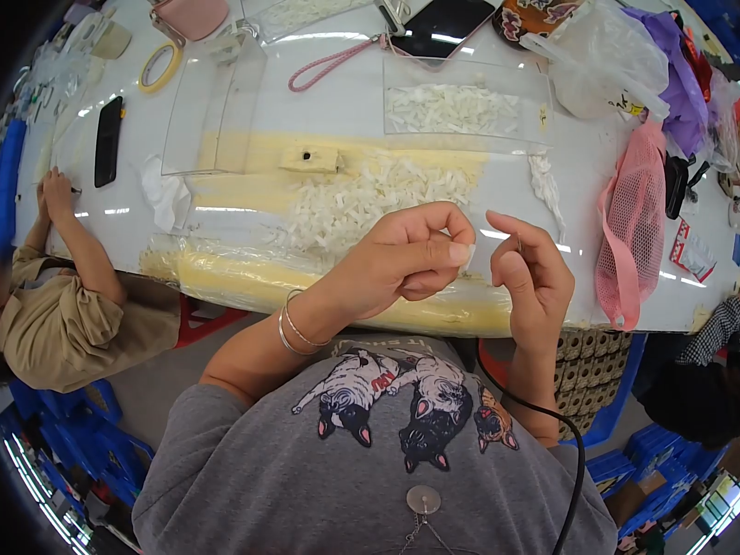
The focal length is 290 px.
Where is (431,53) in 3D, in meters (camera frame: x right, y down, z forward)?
(0.066, -0.275, 0.261)

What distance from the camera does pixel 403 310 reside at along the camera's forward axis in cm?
33.7

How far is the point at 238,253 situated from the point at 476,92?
0.356m

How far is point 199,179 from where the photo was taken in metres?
0.318

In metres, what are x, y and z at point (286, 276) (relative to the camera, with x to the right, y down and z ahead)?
(-0.103, -0.002, 0.339)

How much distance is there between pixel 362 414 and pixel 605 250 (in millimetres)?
377

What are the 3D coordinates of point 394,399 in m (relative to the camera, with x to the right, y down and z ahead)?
(0.018, 0.097, 0.212)

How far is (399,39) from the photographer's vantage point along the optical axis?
0.261m

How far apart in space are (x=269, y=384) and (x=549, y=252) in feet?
0.985

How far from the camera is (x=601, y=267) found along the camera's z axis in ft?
0.992

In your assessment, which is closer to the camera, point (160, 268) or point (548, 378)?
point (548, 378)

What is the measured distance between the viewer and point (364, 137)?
305 mm

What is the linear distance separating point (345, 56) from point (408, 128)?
0.128 metres

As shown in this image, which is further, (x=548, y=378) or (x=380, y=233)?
(x=548, y=378)

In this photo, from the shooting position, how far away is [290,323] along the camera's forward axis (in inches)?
9.88

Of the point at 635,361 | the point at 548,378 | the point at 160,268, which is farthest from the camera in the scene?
the point at 635,361

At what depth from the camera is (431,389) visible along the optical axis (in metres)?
0.225

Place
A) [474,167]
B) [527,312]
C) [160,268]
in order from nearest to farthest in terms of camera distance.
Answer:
1. [527,312]
2. [474,167]
3. [160,268]

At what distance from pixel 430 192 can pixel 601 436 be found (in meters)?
0.921

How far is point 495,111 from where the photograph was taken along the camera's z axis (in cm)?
27.8

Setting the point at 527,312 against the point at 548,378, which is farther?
the point at 548,378

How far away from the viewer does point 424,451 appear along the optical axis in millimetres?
186

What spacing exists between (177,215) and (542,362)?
1.559ft
